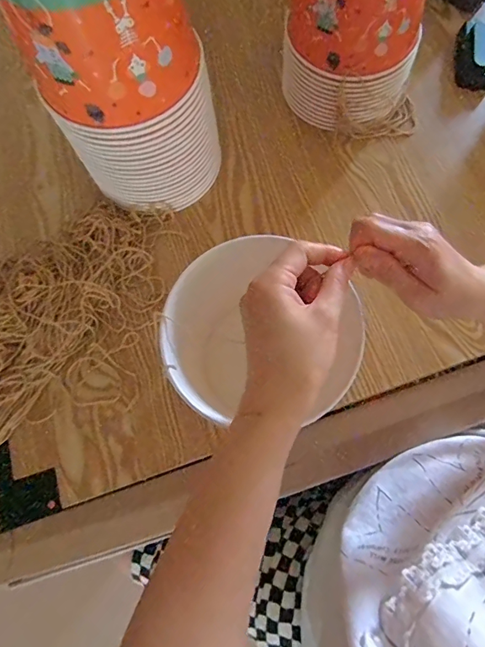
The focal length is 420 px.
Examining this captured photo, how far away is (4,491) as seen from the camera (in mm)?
450

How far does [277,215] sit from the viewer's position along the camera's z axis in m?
0.518

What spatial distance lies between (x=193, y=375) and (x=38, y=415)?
0.205 m

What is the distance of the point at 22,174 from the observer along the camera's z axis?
1.826 feet

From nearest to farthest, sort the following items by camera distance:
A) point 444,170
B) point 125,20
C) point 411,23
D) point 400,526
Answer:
point 125,20, point 400,526, point 411,23, point 444,170

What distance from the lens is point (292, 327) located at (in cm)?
26.2

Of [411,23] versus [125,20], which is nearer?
[125,20]

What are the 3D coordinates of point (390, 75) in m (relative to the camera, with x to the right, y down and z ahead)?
(0.172, -0.289, 0.463)

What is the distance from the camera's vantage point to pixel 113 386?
1.549ft

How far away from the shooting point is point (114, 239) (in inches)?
19.71

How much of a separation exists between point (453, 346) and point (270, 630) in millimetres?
392

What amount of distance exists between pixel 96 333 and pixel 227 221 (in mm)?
201

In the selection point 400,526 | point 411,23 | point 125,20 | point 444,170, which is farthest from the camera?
point 444,170

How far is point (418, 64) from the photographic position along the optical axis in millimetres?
550

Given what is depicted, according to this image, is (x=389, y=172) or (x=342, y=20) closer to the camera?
(x=342, y=20)

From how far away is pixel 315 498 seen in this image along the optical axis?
580 millimetres

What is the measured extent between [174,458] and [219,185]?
324 millimetres

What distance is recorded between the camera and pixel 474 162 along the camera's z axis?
1.712 ft

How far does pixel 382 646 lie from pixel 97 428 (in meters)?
0.317

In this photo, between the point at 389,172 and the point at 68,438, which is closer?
the point at 68,438

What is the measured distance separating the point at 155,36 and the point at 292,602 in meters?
0.604

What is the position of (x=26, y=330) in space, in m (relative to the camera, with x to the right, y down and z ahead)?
(-0.227, 0.005, 0.465)

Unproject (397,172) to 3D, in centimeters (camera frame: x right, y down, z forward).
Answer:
(20.1, -19.6, 52.3)
